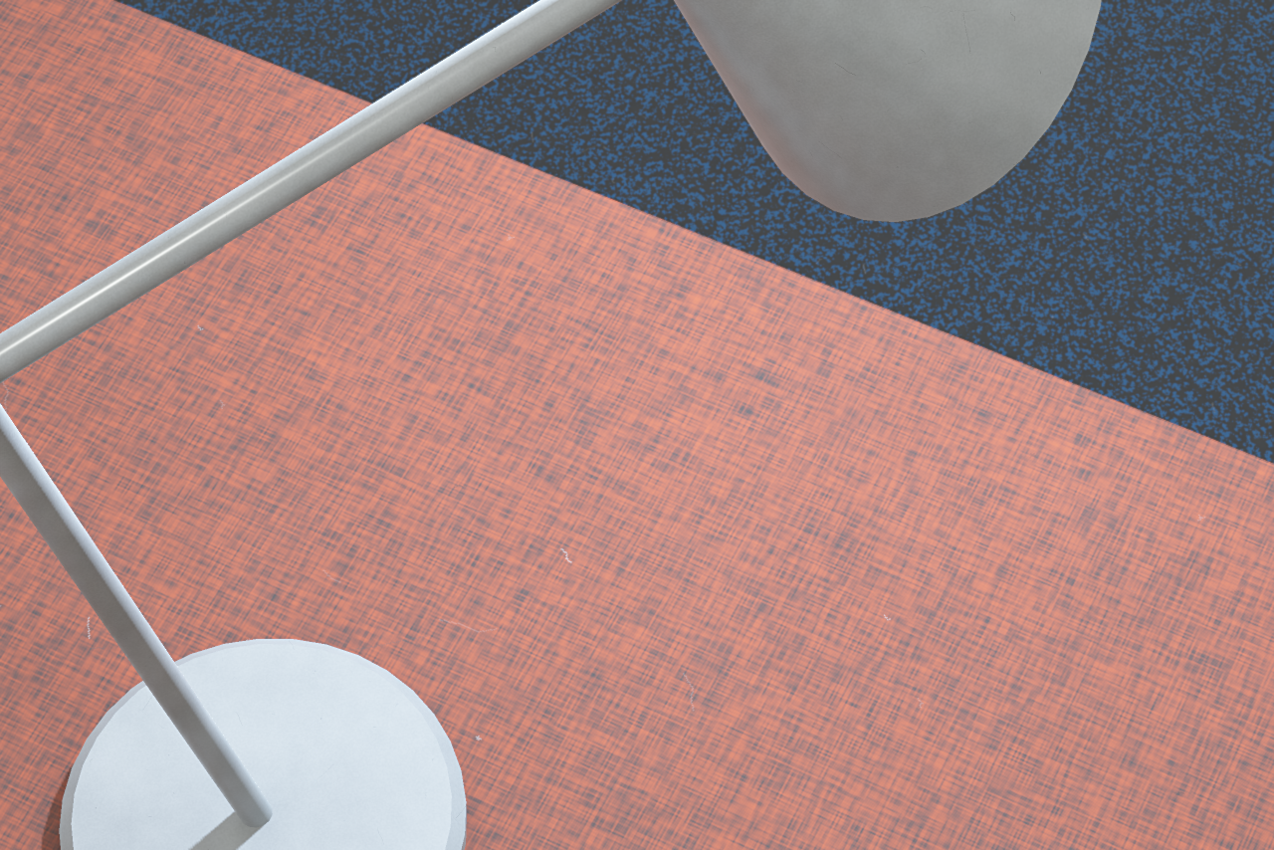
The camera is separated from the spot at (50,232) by 1.4 m.
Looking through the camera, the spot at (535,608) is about 1.3 m away.
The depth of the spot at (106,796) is 1.3 m.
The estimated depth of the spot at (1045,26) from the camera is 1.0 m.
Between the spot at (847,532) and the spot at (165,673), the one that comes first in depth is the spot at (165,673).
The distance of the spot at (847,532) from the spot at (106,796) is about 0.3 m.
